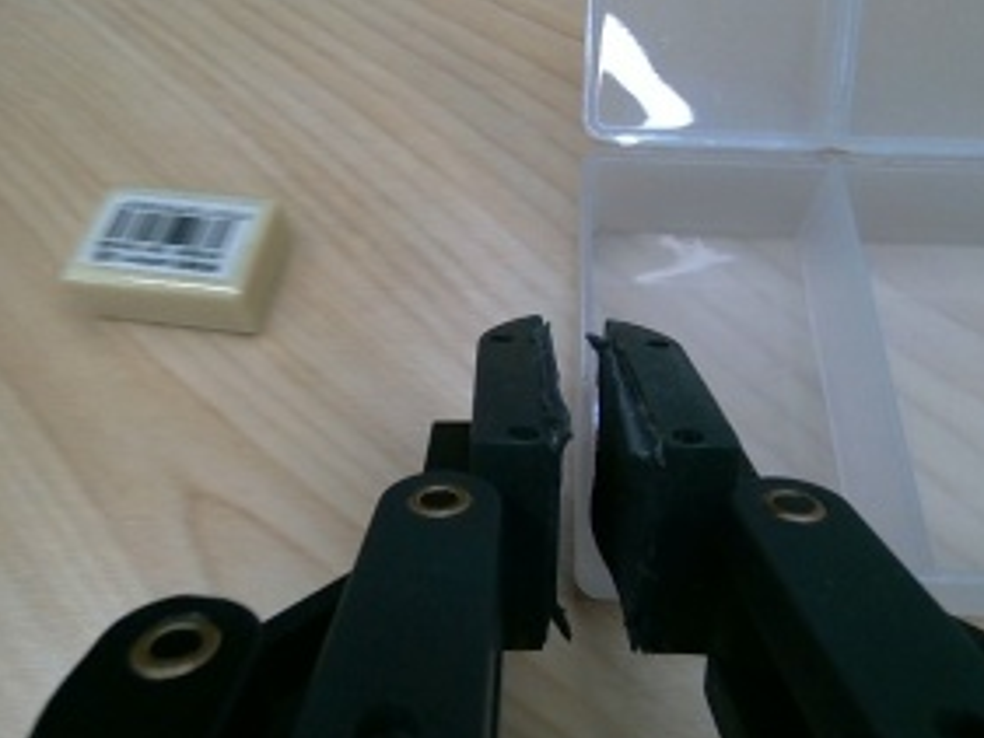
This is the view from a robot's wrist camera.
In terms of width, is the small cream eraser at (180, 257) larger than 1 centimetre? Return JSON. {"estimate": true}
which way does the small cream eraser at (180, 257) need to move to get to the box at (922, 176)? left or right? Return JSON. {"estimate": "right"}
